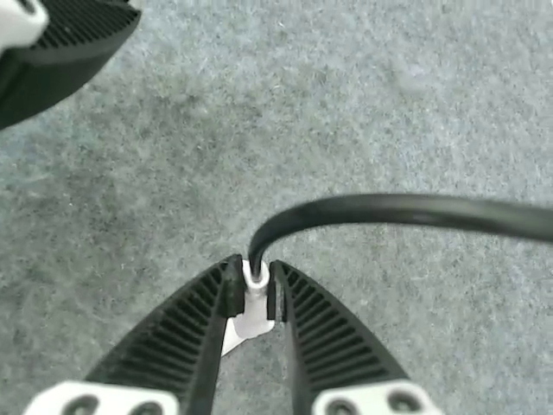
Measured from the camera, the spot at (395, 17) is 23.9 centimetres away.
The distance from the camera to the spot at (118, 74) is 17.6 centimetres.
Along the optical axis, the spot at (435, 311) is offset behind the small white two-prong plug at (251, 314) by 9.1 centimetres.
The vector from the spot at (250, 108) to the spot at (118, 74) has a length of 6.1 centimetres.
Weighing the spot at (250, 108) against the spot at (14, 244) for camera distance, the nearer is the spot at (14, 244).
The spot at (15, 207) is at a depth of 15.4 centimetres.
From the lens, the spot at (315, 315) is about 10.0 centimetres away.
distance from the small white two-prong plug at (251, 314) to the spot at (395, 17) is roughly 20.4 centimetres
